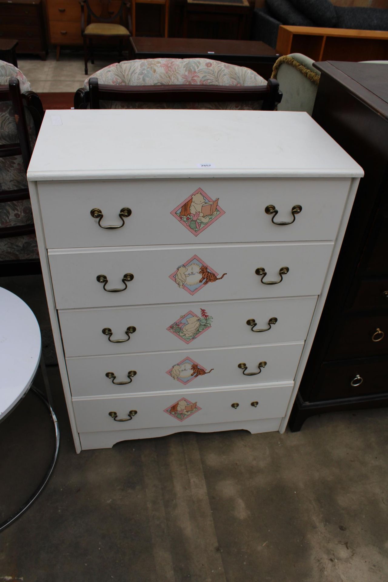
What is the true length of the bottom drawer near <181, 408>, not its size in pixels in m?
Answer:
0.69 m
What is the true length of the top drawer near <189, 211>, not its size in pixels in m?
Answer:
0.76 m
What is the true length of the white painted wooden top near <185, 144>, not its size in pixels in m?
Answer:
0.84 m
What is the true length of the upholstered seat cushion near <178, 77>, not its size in pixels in m?
Answer:
0.64 m
Does the white chest of drawers near <185, 263> or the upholstered seat cushion near <178, 77> sit farther from the camera?
Answer:
the upholstered seat cushion
Is the breadth of the white chest of drawers near <185, 263> smaller than 1 m?
Answer:
yes
distance camera the top drawer near <189, 211>
I need it in m.
Answer:
1.53 m
